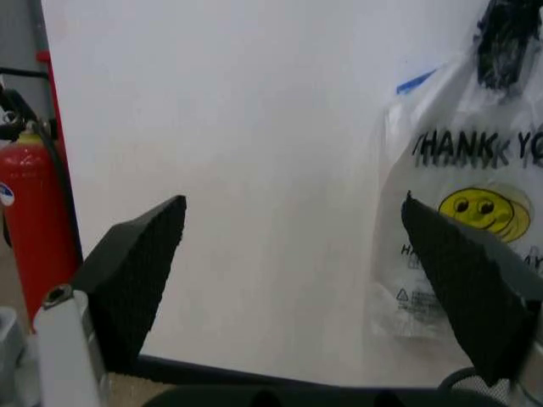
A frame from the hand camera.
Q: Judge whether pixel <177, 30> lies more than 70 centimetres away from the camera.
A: No.
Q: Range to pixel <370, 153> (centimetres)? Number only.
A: 47.6
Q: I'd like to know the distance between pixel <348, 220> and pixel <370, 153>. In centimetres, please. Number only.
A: 9.7
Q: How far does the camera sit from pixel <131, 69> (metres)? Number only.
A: 0.500
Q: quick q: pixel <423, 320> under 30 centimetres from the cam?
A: No.
